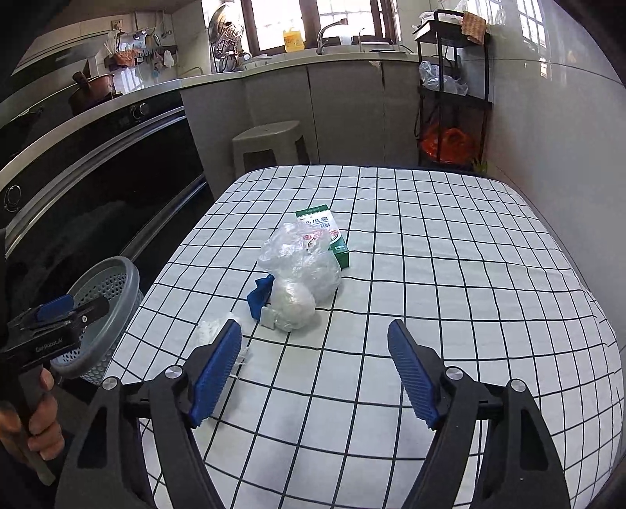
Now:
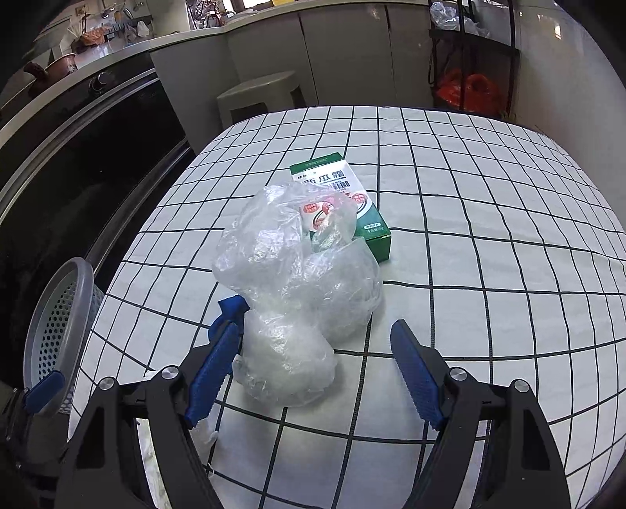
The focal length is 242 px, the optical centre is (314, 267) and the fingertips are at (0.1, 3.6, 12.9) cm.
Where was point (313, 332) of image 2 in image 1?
[306, 288]
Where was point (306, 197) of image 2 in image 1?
[305, 231]
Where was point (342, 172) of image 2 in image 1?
[326, 218]
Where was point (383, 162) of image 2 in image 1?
[355, 211]
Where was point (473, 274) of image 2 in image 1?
[399, 275]
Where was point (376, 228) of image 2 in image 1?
[341, 248]
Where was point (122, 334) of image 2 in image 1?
[174, 306]
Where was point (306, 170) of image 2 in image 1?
[305, 215]
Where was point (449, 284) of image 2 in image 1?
[382, 279]
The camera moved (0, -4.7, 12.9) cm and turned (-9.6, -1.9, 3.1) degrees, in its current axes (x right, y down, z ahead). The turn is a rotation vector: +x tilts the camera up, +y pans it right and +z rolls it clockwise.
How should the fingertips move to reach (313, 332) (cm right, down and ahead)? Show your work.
Same point in image 1: (306, 288)
Lens distortion: small
Without the rotation = (306, 288) rotated by (9.6, 1.9, -3.1) degrees = (314, 248)
Shift in y = 248 - 332 = -84 px
Pixels from centre = 248 - 267 = -19 px
Depth = (focal length * move down - pixels from centre * move ahead) / shift = (242 * (-4.7) - (-19) * 12.9) / (-84) = (-1137.4 - (-245.1)) / (-84) = -892.3 / (-84) = 10.6 cm
Right of the camera = (x - centre x) * depth / focal length = (313 - 314) * 10.6 / 242 = 0.0 cm
Down from the camera = (y - centre y) * depth / focal length = (332 - 267) * 10.6 / 242 = 2.8 cm
From the fingertips = (right, down, depth) - fingertips = (0.0, 2.8, 10.6) - (0.1, 3.6, 12.9) = (-0.1, -0.8, -2.3) cm
Would closing now pinch that exact spot? maybe
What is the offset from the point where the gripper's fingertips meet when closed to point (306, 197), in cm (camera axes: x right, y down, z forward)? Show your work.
Same point in image 1: (305, 231)
Lens distortion: too large to triangulate
Estimated depth ~ 13.9 cm
Right of the camera = (x - centre x) * depth / focal length = (306 - 314) * 13.9 / 242 = -0.5 cm
Down from the camera = (y - centre y) * depth / focal length = (197 - 267) * 13.9 / 242 = -4.0 cm
From the fingertips = (right, down, depth) - fingertips = (-0.5, -4.0, 13.9) - (0.1, 3.6, 12.9) = (-0.6, -7.6, 1.0) cm
Would closing now pinch that exact spot? no
